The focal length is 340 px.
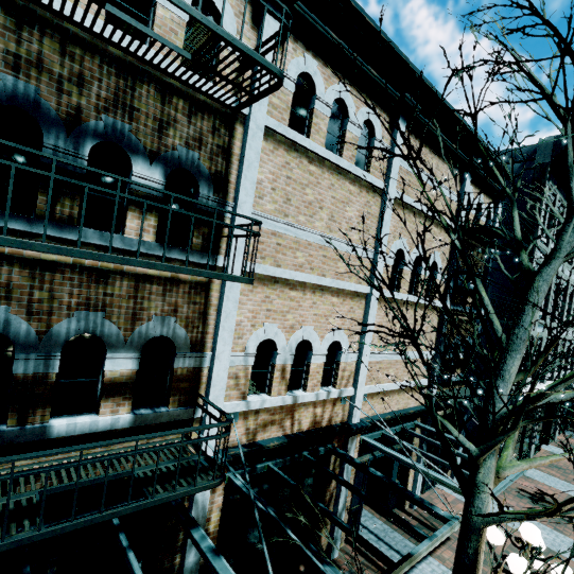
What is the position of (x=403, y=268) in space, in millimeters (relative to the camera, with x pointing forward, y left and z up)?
(9218, -3163, 488)

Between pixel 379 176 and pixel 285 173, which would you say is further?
pixel 379 176

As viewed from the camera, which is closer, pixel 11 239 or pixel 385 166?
pixel 11 239

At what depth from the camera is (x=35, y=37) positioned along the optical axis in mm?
3899

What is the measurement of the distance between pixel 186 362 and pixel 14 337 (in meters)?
2.20

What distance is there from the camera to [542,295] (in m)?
3.71

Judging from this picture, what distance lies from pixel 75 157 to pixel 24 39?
1238 mm

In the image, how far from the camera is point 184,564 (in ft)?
18.1

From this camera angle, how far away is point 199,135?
5.22 m

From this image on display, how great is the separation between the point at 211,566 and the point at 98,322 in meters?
3.39

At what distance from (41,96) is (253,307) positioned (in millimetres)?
3992

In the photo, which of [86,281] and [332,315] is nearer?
[86,281]

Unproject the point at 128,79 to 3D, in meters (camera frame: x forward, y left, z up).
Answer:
(4.53, 2.07, 2.71)

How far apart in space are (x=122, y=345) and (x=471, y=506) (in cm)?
470

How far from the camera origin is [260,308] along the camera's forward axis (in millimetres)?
6239

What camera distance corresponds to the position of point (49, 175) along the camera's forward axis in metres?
2.94

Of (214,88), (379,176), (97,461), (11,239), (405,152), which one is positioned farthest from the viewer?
(405,152)

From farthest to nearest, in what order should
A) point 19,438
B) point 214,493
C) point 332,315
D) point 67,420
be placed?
point 332,315
point 214,493
point 67,420
point 19,438

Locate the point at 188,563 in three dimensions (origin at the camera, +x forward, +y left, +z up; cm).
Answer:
(554, 165, -463)

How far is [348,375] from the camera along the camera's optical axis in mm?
8108

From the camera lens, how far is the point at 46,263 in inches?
162

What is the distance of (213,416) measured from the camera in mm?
4875

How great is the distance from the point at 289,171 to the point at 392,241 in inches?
145
